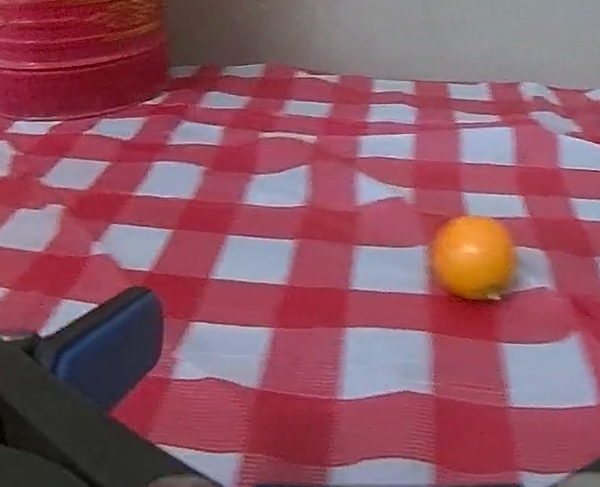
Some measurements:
Figure out whether the spot at [181, 90] or the spot at [497, 263] is nearer the camera.

spot at [497, 263]

Which one is deeper in the image, the spot at [167, 136] or the spot at [168, 281]?

spot at [167, 136]

Depth to the spot at [507, 423], please. (Unit: metres) Digits only.

0.202

distance from camera to the spot at [81, 217]? (Unit: metres) Digits only.

0.312

Give me the range from the camera to the spot at [153, 436]. (Unit: metres) Digits only.

0.200

